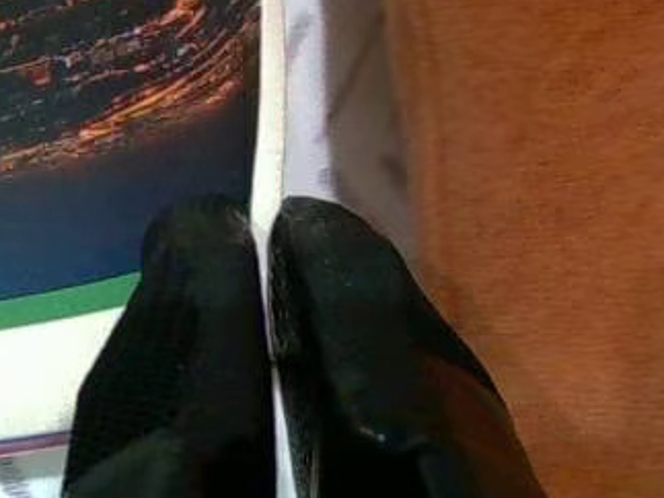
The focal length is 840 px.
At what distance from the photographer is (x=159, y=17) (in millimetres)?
153

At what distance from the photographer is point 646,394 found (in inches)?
5.84

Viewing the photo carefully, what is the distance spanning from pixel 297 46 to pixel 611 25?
0.239 feet

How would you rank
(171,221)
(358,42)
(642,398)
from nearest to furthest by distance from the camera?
(171,221), (642,398), (358,42)

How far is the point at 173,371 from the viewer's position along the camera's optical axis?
0.066 meters

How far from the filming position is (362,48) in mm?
199

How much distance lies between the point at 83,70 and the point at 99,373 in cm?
9.6

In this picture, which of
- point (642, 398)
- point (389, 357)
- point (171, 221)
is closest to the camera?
point (389, 357)

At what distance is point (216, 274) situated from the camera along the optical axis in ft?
0.255

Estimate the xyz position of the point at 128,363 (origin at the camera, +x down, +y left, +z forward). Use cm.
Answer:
(1.0, 1.7, 6.9)

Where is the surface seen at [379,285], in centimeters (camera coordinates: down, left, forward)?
(0.3, -0.4, 7.9)

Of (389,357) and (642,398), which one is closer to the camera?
(389,357)

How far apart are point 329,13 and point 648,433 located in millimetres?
111

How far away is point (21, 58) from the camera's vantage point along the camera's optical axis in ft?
0.492

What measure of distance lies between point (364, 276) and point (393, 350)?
0.011 m

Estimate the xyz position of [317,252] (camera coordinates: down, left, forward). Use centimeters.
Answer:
(0.0, 0.2, 8.4)

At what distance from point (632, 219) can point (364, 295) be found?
85 mm

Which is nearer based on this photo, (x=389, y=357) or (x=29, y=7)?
(x=389, y=357)

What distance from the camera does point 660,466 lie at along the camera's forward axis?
14.9cm

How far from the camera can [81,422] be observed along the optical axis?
0.067m

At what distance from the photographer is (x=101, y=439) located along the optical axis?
0.211 ft

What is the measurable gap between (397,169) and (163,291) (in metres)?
0.132

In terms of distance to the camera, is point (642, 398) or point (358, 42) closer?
point (642, 398)
